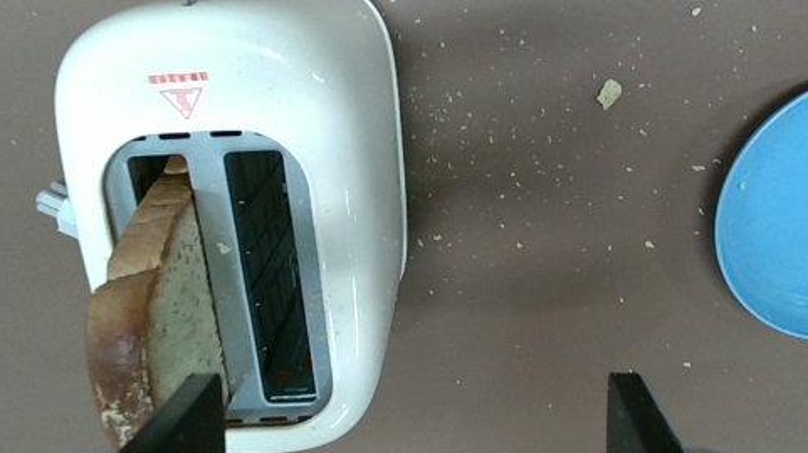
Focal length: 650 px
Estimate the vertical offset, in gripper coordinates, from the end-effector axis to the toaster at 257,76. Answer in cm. 8.0 cm up
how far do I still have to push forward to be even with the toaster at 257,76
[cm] 10.3 cm
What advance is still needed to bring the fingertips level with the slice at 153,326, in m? 0.066 m
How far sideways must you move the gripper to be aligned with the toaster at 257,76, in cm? 7.0 cm to the left
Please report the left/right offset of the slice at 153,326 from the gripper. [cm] 9.9 cm to the left
